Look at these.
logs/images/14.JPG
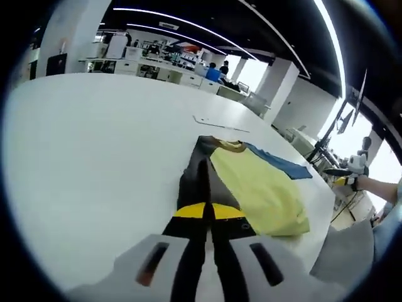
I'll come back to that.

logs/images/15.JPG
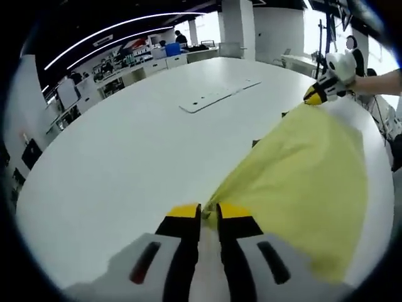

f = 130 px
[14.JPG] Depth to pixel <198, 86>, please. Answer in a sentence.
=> The picture puts pixel <198, 86> at a depth of 222 centimetres.
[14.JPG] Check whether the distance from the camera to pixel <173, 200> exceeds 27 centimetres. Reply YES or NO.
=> NO
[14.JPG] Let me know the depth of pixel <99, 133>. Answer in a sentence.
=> Looking through the camera, pixel <99, 133> is about 25 centimetres away.
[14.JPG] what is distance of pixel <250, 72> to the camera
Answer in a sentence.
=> Measured from the camera, pixel <250, 72> is 496 centimetres away.
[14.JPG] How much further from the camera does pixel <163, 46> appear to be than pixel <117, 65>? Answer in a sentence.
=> The additional distance from the camera to pixel <163, 46>, beyond pixel <117, 65>, is 306 centimetres.
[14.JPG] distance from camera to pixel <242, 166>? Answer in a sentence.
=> In camera coordinates, pixel <242, 166> has a depth of 35 centimetres.
